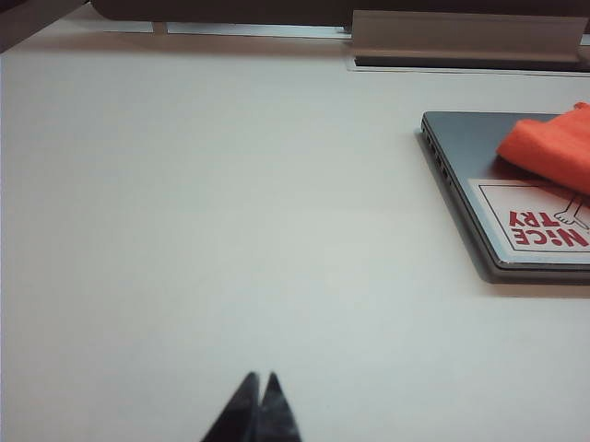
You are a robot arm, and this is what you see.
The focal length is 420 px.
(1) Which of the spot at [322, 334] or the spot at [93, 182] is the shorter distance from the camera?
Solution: The spot at [322, 334]
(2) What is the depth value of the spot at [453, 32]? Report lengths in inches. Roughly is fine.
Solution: 26 inches
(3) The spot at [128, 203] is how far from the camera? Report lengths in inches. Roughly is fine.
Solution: 13 inches
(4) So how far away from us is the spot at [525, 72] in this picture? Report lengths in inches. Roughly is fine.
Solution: 24 inches
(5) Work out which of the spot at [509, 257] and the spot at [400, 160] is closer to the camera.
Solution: The spot at [509, 257]
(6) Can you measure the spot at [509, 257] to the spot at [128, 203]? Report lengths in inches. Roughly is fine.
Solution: 11 inches
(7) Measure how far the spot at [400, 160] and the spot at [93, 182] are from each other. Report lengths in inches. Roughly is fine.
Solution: 11 inches
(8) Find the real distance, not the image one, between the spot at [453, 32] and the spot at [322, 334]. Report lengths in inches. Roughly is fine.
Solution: 24 inches
